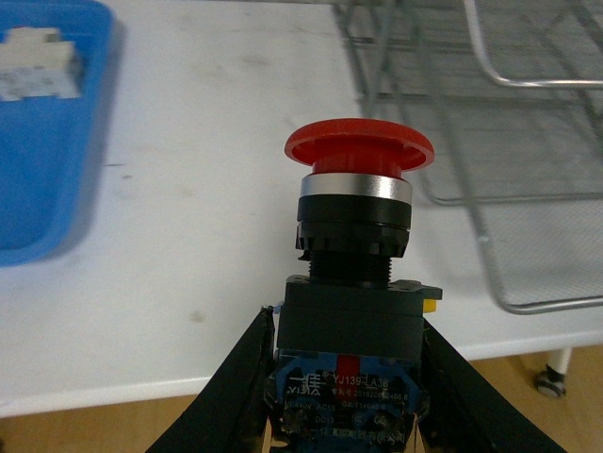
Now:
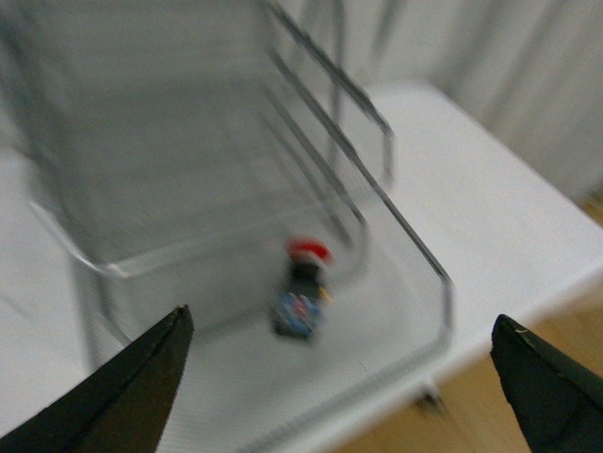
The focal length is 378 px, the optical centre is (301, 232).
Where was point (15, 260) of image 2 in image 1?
[279, 82]
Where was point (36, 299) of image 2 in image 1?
[299, 121]
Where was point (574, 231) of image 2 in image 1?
out of view
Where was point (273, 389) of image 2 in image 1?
[518, 261]
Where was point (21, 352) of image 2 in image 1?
[290, 161]
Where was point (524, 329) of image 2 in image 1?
on the gripper
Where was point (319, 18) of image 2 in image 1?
out of view
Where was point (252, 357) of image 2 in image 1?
[498, 227]
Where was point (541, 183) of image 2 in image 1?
out of view
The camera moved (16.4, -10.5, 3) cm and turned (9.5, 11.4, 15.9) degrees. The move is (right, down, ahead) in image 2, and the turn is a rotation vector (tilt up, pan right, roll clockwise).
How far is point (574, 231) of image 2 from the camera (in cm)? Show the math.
In image 1: out of view, so can't triangulate
Estimated depth ≈ 57.4 cm
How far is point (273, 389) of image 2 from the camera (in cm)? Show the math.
In image 1: (518, 261)
Lens distortion: small
Without the rotation = (518, 261) rotated by (-9.5, -11.4, -15.9) degrees = (438, 272)
Parallax in x = 438 − 273 = 165 px
Pixels from centre = 438 − 301 = 137 px
Depth = (focal length × move right − pixels from centre × move ahead) ÷ parallax = (378 × 16.4 − 137 × 3) ÷ 165 = (6199.2 − 411) ÷ 165 = 5788.2 ÷ 165 = 35.1 cm
